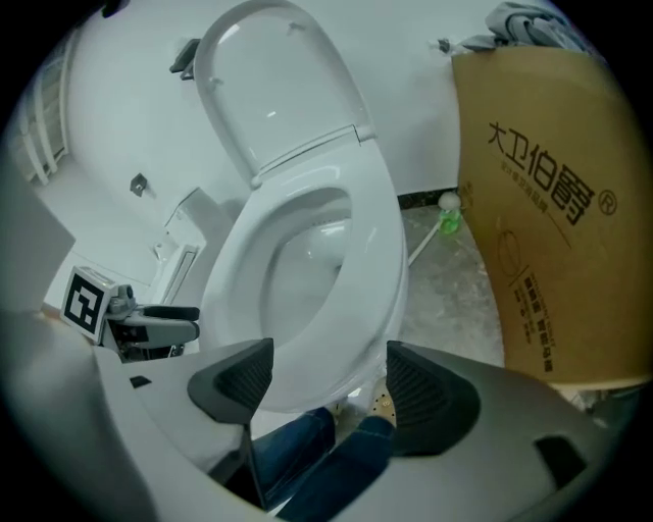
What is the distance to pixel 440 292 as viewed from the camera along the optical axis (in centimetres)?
46.0

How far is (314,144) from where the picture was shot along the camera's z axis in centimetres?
33.2

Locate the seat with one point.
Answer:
[379,254]

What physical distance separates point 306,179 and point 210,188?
2.885 feet

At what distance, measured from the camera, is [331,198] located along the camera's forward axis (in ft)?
1.08

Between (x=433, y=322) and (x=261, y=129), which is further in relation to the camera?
(x=433, y=322)

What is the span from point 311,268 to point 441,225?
0.58 meters

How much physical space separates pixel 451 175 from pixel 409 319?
65.6cm

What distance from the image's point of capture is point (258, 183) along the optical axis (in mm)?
412

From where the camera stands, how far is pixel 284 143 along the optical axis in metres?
0.36

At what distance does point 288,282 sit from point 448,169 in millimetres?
802

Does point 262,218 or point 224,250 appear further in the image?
point 262,218

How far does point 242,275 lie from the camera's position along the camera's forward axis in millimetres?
282

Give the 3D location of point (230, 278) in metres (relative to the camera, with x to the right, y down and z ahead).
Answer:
(-0.179, 0.027, 0.256)

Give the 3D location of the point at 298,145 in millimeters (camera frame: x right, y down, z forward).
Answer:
(-79, -327, 358)

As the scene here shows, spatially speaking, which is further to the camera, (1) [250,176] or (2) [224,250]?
(1) [250,176]

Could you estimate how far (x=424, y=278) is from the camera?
0.51 meters

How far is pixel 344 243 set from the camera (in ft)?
1.44
